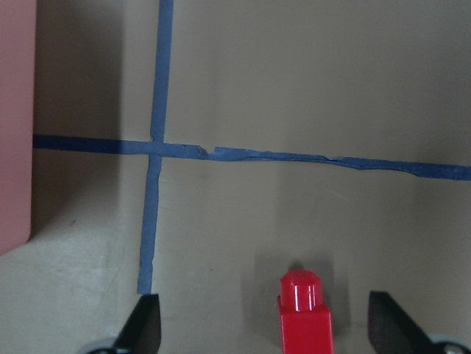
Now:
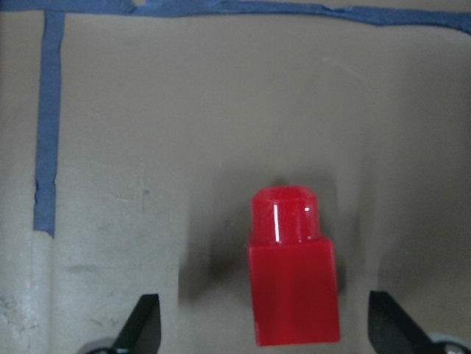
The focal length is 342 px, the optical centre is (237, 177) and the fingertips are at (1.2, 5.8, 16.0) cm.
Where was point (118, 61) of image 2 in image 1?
[195, 188]
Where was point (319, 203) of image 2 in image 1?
[322, 281]
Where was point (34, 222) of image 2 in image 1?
[137, 288]
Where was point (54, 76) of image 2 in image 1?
[154, 195]
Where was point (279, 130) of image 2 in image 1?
[296, 232]
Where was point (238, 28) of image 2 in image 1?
[271, 169]
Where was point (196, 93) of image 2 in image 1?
[243, 208]
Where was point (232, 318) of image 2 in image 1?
[266, 353]
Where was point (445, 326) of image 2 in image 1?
out of view
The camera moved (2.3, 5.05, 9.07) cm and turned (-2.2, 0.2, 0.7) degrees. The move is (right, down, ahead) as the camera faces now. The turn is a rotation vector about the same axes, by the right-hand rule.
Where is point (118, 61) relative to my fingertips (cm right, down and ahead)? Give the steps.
Match in image 1: (195, 188)
Lens distortion: small
With the camera's turn undone = (195, 188) rotated by (2.2, -0.2, -0.7) degrees = (194, 175)
Disparity in y = 175 - 61 = 114 px
Pixels from centre = 175 - 177 = -2 px
Depth = (focal length * move down - pixels from centre * move ahead) / disparity = (342 * 5.05 - (-2) * 9.07) / 114 = (1727.1 - (-18.14)) / 114 = 1745.24 / 114 = 15.3 cm
Right of the camera = (x - centre x) * depth / focal length = (118 - 237) * 15.3 / 342 = -5.3 cm
Down from the camera = (y - centre y) * depth / focal length = (61 - 177) * 15.3 / 342 = -5.2 cm
From the fingertips = (right, down, depth) - fingertips = (-5.3, -5.2, 15.3) - (1.2, 5.8, 16.0) = (-6.5, -11.0, -0.7) cm
If I closed now, would that point be between the fingertips? no
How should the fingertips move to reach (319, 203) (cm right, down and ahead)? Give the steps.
Match in image 1: (322, 281)
Lens distortion: small
With the camera's turn undone = (322, 281) rotated by (2.2, -0.2, -0.7) degrees = (321, 266)
Disparity in y = 266 - 203 = 63 px
Pixels from centre = 266 - 177 = 89 px
Depth = (focal length * move down - pixels from centre * move ahead) / disparity = (342 * 5.05 - 89 * 9.07) / 63 = (1727.1 - 807.23) / 63 = 919.87 / 63 = 14.6 cm
Right of the camera = (x - centre x) * depth / focal length = (319 - 237) * 14.6 / 342 = 3.5 cm
Down from the camera = (y - centre y) * depth / focal length = (203 - 177) * 14.6 / 342 = 1.1 cm
From the fingertips = (right, down, depth) - fingertips = (3.5, 1.1, 14.6) - (1.2, 5.8, 16.0) = (2.3, -4.7, -1.4) cm
If I closed now, would that point be between the fingertips? no
